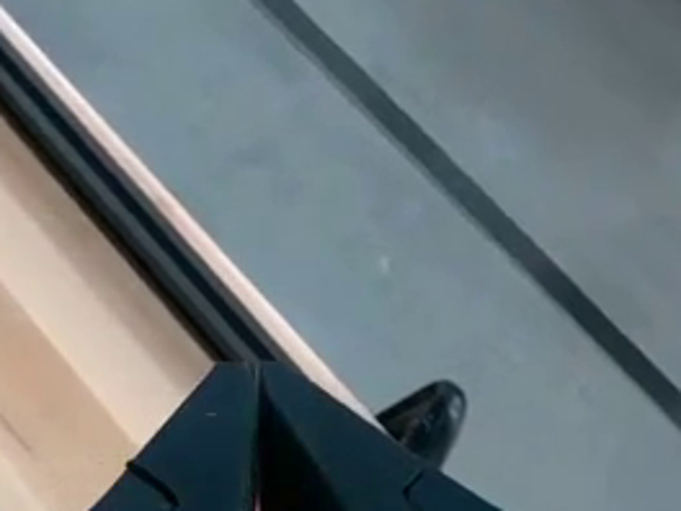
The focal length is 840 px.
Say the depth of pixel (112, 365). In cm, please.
Roughly 34.5 cm.

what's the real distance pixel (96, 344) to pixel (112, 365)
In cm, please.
approx 1.1 cm

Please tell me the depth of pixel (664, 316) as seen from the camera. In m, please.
Somewhere near 1.859 m.

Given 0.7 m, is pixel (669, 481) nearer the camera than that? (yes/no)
no

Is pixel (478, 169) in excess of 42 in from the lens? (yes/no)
yes

